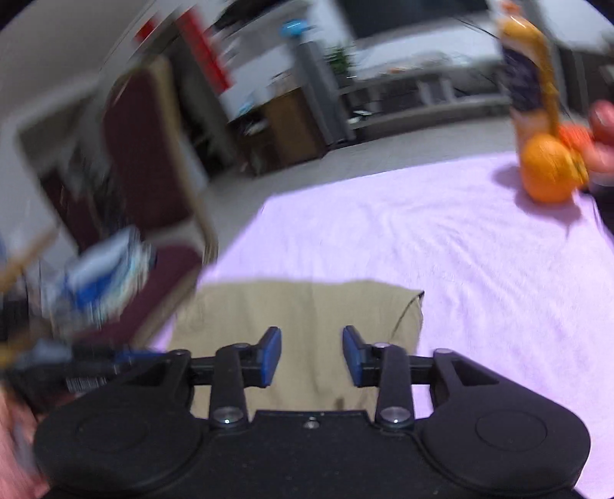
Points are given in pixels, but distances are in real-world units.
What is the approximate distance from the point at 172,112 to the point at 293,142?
1.881 m

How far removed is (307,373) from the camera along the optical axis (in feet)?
0.802

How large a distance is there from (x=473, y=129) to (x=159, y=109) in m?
1.962

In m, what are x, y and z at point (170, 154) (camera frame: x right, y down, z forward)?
(-0.310, -0.238, 0.531)

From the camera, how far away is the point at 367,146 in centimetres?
206.4

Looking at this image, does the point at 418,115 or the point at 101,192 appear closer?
the point at 418,115

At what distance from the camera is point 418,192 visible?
0.470 metres

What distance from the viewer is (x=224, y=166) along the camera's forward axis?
388.0 cm

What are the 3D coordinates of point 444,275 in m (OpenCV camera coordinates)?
(0.151, 0.012, 0.305)

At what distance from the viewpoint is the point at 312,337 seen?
0.268 m

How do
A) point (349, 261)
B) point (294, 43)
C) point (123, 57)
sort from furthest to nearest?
1. point (123, 57)
2. point (294, 43)
3. point (349, 261)

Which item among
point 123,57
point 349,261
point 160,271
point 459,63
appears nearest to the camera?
point 349,261

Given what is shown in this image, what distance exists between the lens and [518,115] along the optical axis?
0.319 meters

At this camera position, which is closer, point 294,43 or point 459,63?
point 459,63

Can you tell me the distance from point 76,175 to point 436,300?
5674 mm

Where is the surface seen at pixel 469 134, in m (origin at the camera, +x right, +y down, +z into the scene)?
(1.057, -0.884, 1.576)

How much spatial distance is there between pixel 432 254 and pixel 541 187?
190 mm

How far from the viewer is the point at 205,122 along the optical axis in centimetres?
362.3

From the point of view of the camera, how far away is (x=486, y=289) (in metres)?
0.262

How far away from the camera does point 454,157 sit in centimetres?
139.4

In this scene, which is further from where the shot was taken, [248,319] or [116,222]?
[116,222]

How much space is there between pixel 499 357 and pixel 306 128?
226.2 centimetres

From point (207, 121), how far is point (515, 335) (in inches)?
172.43
